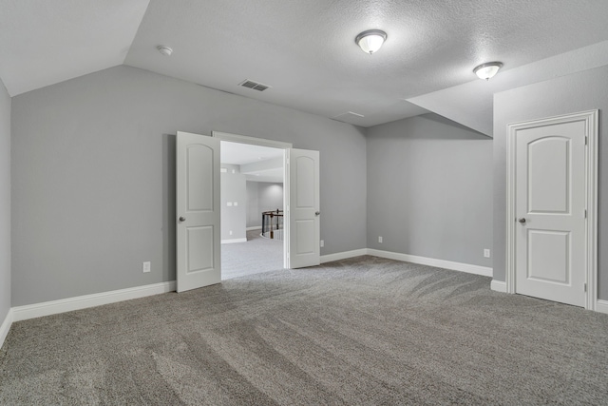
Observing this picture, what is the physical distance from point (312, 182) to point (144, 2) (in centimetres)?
350

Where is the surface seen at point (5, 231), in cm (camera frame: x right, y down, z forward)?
(-263, 25, 261)

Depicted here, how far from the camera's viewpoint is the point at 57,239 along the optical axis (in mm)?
3049

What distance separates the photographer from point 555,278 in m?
3.37

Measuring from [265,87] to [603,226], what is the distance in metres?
4.18

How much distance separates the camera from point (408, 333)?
2602 mm

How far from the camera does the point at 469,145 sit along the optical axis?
4785 mm

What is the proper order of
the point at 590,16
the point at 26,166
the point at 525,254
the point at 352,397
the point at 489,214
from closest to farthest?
the point at 352,397 → the point at 590,16 → the point at 26,166 → the point at 525,254 → the point at 489,214

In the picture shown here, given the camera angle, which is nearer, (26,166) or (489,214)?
(26,166)

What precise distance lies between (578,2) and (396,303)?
9.91ft

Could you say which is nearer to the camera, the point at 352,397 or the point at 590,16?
the point at 352,397

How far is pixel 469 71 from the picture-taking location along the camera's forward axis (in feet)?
11.4

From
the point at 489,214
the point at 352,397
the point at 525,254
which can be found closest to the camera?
the point at 352,397

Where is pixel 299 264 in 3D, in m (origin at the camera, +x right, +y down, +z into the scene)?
(-0.07, 1.06, 5.08)

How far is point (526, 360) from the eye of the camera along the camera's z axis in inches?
84.5

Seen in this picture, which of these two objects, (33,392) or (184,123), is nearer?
(33,392)

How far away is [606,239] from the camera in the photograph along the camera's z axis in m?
3.06

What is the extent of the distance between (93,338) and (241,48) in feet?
9.77

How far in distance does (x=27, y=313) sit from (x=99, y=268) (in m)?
0.68

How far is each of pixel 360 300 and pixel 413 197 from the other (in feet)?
9.13

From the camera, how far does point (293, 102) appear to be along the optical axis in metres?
4.71

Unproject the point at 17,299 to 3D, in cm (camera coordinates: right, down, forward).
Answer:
(-275, 93, 286)

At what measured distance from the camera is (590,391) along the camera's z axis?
5.94 feet
